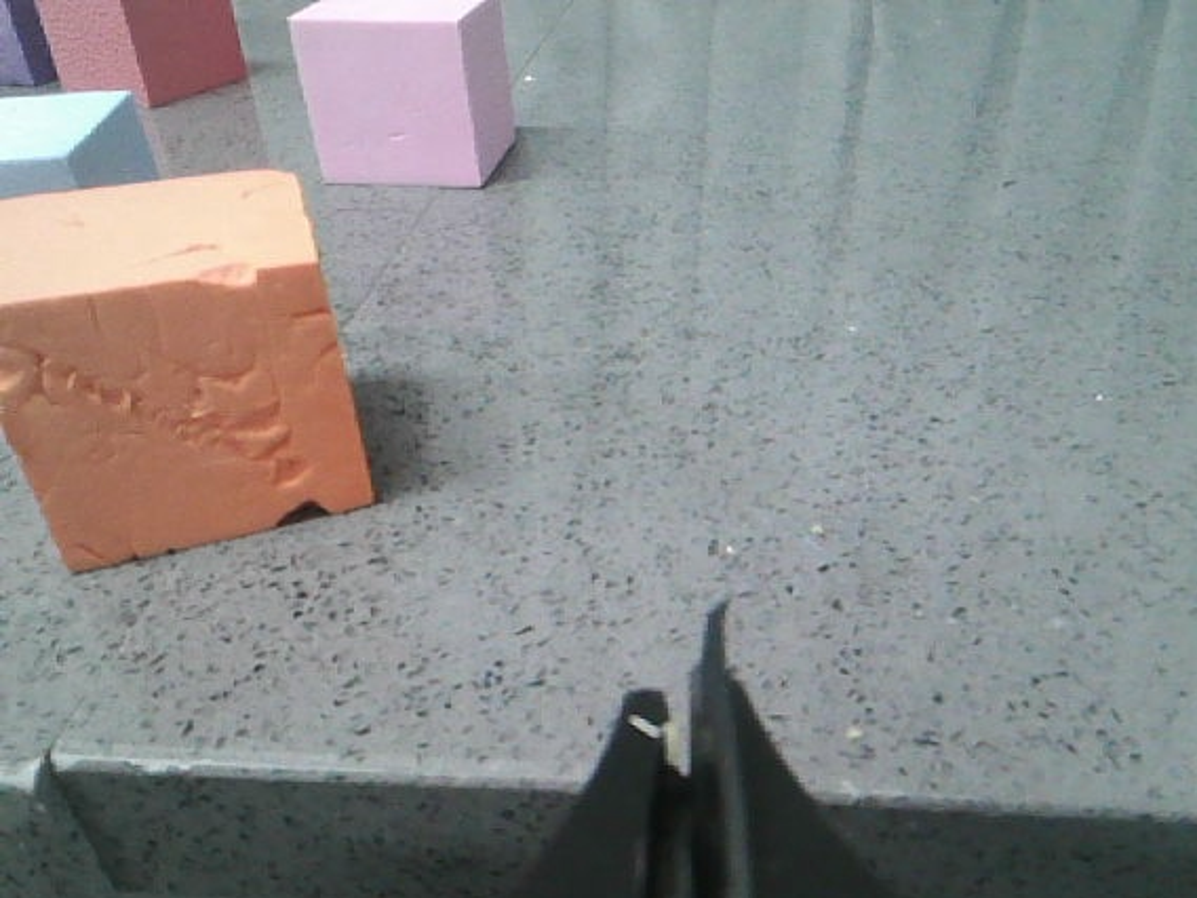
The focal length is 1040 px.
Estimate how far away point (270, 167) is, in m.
0.422
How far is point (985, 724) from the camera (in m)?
0.181
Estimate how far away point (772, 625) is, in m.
0.202
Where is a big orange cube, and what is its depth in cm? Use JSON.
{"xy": [180, 412], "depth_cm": 20.6}
